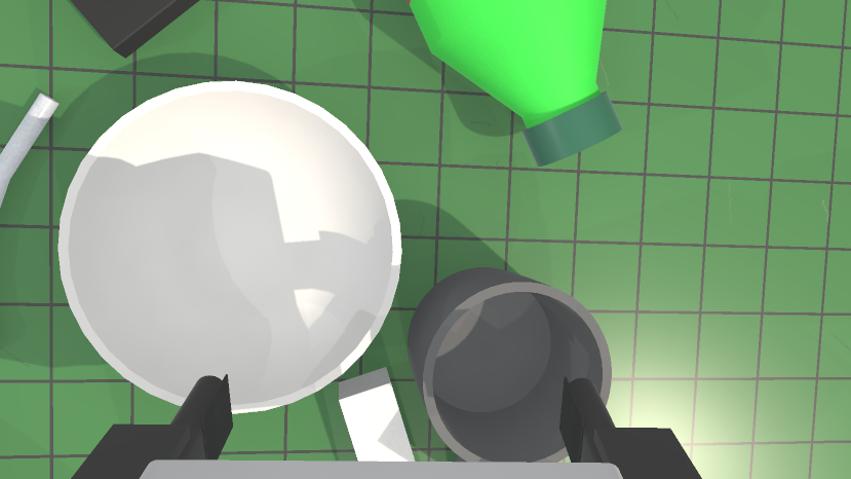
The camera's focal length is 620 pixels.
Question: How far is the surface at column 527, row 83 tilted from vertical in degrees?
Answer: Around 39 degrees.

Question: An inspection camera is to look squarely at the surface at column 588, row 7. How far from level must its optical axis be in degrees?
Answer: Around 51 degrees.

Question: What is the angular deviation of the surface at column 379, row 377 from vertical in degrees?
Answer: Around 0 degrees.

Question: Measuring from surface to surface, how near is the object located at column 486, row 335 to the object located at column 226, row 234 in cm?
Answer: Around 1.2 centimeters.

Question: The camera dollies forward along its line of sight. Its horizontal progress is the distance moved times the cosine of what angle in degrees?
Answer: Around 81 degrees.

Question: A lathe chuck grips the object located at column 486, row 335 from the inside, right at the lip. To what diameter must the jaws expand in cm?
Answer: Around 5.4 centimeters.

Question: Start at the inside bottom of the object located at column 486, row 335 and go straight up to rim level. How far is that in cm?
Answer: Around 4.5 centimeters.

